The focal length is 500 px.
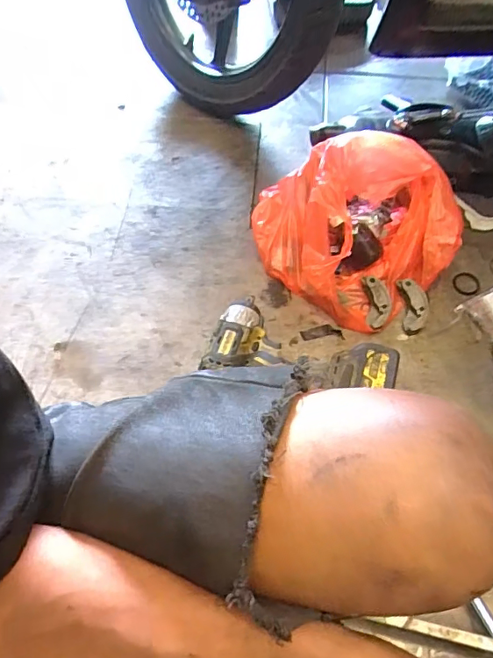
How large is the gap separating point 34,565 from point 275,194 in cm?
70.4

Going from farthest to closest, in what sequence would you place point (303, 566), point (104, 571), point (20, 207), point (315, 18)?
point (20, 207)
point (315, 18)
point (104, 571)
point (303, 566)

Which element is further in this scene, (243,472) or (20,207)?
(20,207)

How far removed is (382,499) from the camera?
0.751 ft

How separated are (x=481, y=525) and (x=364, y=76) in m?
1.101

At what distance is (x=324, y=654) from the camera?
9.82 inches

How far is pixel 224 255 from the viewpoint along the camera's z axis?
84.4 centimetres

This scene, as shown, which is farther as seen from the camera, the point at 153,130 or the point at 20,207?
the point at 153,130

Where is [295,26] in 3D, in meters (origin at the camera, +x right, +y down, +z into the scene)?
(0.078, -0.487, 0.799)

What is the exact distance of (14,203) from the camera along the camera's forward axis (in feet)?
2.916

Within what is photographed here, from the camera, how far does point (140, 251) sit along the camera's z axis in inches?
33.44

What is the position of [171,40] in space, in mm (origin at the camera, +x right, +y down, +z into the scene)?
(-143, -550, 947)

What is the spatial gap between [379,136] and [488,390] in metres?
0.443

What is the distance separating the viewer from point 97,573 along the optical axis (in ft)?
0.865

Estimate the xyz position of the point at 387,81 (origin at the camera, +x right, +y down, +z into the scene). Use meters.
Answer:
(0.308, -0.542, 1.085)

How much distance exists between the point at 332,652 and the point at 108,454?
0.157 m

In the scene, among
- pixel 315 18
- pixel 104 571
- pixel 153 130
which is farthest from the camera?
pixel 153 130

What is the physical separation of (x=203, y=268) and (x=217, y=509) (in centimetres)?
61.5

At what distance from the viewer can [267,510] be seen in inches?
9.66

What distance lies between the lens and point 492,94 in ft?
3.359

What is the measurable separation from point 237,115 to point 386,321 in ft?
1.696

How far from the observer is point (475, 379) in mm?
729
